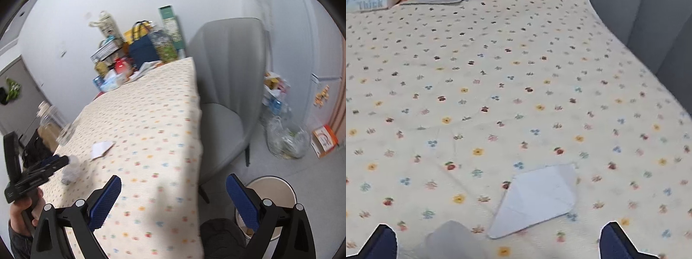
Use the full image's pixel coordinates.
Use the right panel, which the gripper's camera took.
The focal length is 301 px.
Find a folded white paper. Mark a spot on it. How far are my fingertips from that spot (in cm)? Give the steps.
Where the fingertips would meet: at (495, 226), depth ≈ 13.1 cm
Folded white paper: at (538, 199), depth ≈ 19.8 cm
Forward = object depth - fingertip depth = 19.8 - 13.1 = 6.7 cm
Right of the fingertips ≈ 2.9 cm
Down from the fingertips ≈ 0.0 cm
Total distance = √(forward² + right² + down²) = √(6.7² + 2.9² + 0.0²) = 7.3 cm
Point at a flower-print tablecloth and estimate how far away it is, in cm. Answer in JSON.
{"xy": [424, 89], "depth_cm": 30.4}
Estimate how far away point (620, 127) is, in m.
0.271
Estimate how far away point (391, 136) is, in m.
0.255
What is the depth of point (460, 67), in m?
0.332
